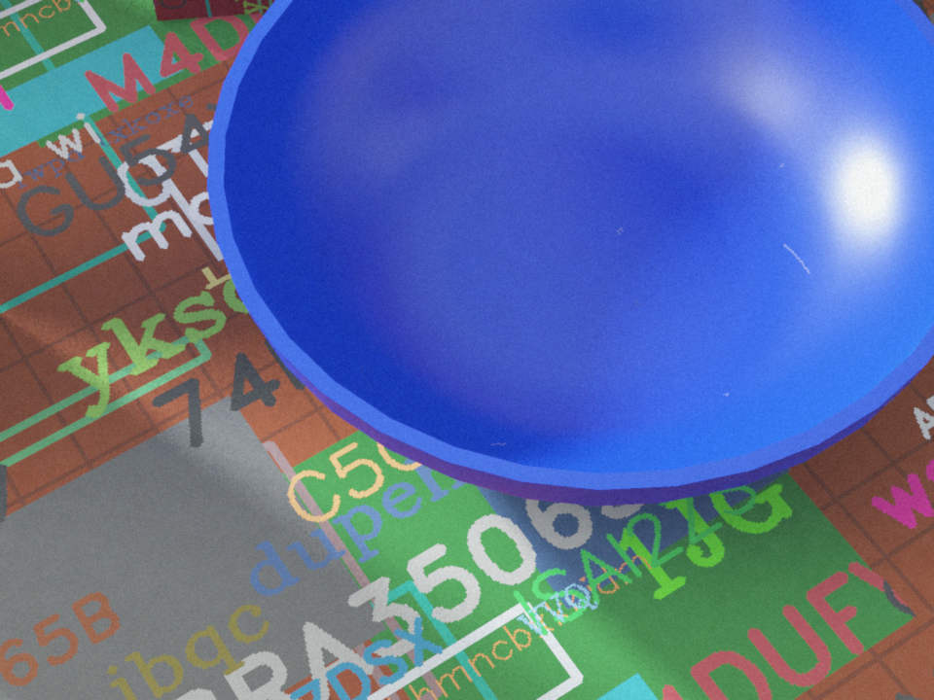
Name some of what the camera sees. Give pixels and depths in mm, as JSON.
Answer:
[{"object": "bowl", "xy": [587, 229], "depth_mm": 344}]

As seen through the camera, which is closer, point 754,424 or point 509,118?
point 754,424

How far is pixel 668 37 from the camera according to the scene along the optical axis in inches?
14.17

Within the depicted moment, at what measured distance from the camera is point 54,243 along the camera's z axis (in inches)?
13.76

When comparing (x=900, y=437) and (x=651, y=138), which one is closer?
(x=900, y=437)

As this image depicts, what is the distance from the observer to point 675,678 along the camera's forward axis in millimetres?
297

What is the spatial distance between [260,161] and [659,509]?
102mm

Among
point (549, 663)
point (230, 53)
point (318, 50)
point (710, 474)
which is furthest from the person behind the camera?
point (230, 53)

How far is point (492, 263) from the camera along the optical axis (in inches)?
13.39

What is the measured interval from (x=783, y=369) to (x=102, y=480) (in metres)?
0.131

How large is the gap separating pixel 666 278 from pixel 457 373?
0.047 m

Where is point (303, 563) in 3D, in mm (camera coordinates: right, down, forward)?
(-30, 39, 309)

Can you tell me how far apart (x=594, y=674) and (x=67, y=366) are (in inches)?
4.75

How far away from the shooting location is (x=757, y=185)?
35.0cm

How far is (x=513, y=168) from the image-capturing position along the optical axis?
353 mm

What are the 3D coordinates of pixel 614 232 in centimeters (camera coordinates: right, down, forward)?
(3.0, -2.4, 34.4)

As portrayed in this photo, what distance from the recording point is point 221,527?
1.029 feet

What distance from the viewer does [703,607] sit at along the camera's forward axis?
0.304 meters
